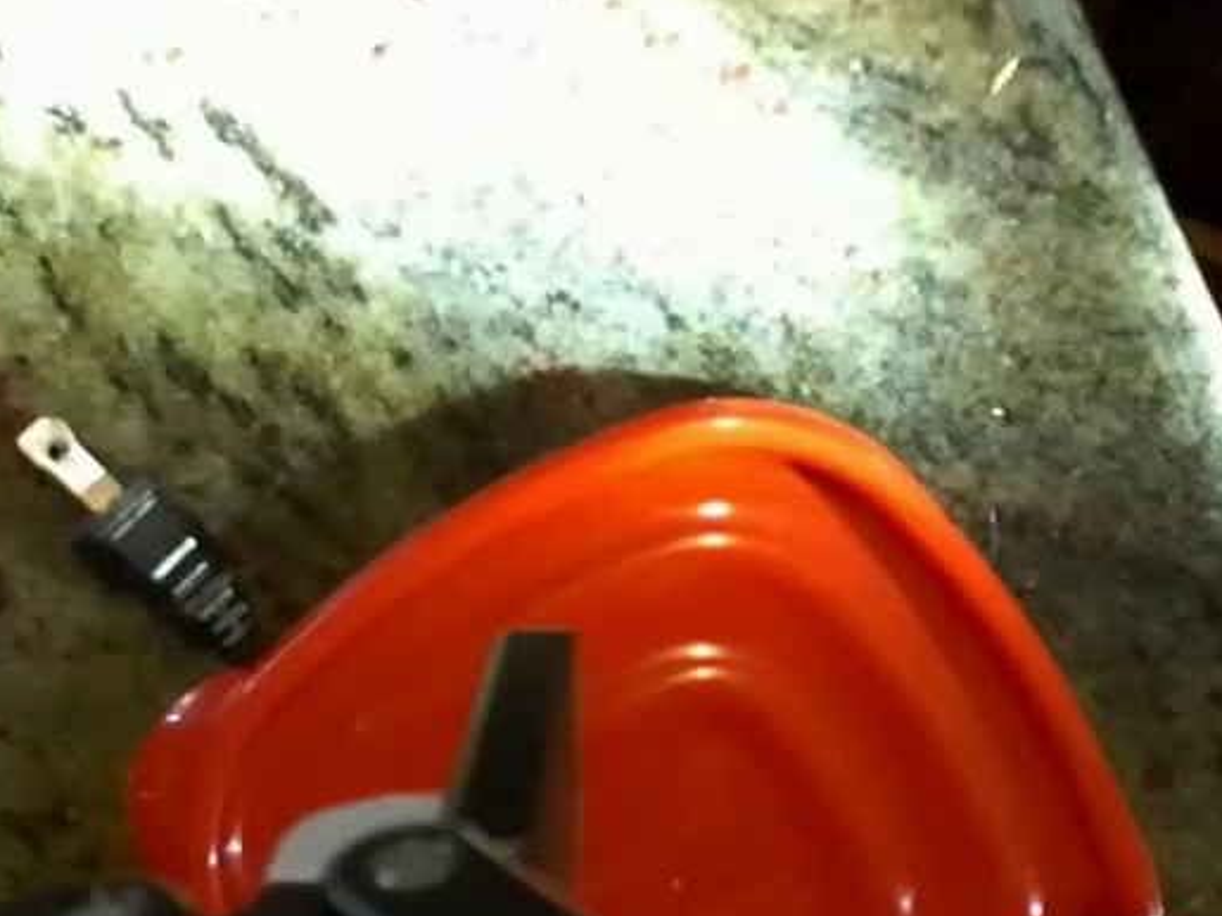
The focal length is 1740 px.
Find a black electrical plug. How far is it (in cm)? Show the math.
Location: (143, 542)
Edge pixels: (29, 460), (255, 624)
Size in pixels = sqrt((255 - 29)^2 + (624 - 460)^2) = 279 px
True size ≈ 4.7 cm
Depth = focal length * true size / size in pixels = 1740 * 4.7 / 279 = 29.3 cm
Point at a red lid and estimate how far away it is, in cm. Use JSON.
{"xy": [850, 796], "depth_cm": 31.4}
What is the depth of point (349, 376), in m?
0.316
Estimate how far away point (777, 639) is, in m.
0.312
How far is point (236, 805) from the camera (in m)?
0.305
